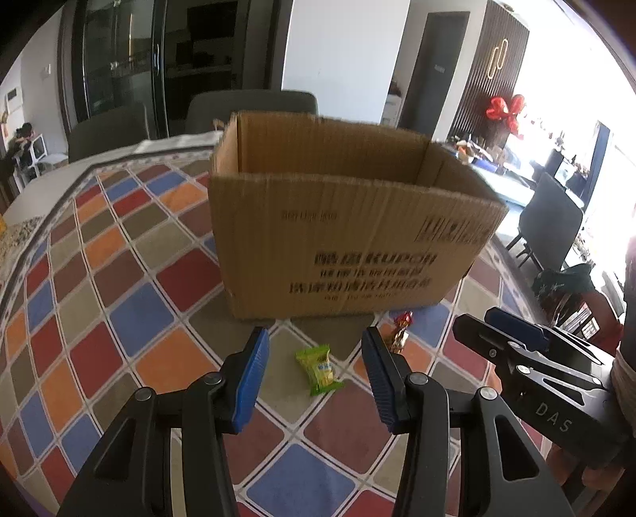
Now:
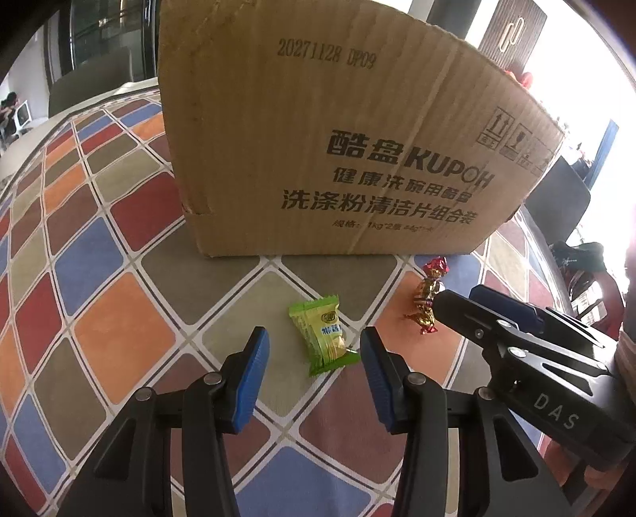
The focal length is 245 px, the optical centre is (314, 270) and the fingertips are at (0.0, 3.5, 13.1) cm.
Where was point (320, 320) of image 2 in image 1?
[316, 360]
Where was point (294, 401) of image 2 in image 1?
[300, 414]
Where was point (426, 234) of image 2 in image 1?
[393, 297]
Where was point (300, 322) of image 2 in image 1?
[303, 362]
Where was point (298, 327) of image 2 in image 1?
[302, 365]
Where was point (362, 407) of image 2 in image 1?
[346, 418]
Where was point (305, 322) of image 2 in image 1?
[306, 362]
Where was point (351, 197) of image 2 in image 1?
[333, 284]
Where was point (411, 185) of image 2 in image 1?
[372, 272]
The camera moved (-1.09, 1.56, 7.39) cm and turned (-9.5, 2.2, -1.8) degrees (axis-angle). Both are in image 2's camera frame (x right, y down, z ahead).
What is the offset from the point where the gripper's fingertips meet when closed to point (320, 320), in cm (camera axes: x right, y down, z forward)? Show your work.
Same point in image 1: (316, 360)
Lens distortion: small
Corrected for the turn = (316, 360) rotated by (9.5, -2.2, 1.8) degrees = (305, 316)
Disparity in x = 305 - 320 = -15 px
Pixels from centre = 305 - 314 = -9 px
Depth = (focal length * move right - pixels from centre * move ahead) / disparity = (245 * (-1.09) - (-9) * 7.39) / (-15) = (-267.05 - (-66.51)) / (-15) = -200.54 / (-15) = 13.4 cm
Right of the camera = (x - centre x) * depth / focal length = (320 - 314) * 13.4 / 245 = 0.3 cm
Down from the camera = (y - centre y) * depth / focal length = (320 - 270) * 13.4 / 245 = 2.7 cm
Offset = (right, down, depth) - fingertips = (0.3, 2.7, 13.4) - (0.0, 3.5, 13.1) = (0.3, -0.8, 0.3) cm
Between the fingers? yes
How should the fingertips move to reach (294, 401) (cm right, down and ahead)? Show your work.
Same point in image 1: (300, 414)
Lens distortion: too large to triangulate
Depth: about 12.0 cm
Right of the camera: about -1.1 cm
Down from the camera: about 7.2 cm
Offset = (right, down, depth) - fingertips = (-1.1, 7.2, 12.0) - (0.0, 3.5, 13.1) = (-1.1, 3.7, -1.1) cm
Between the fingers? no
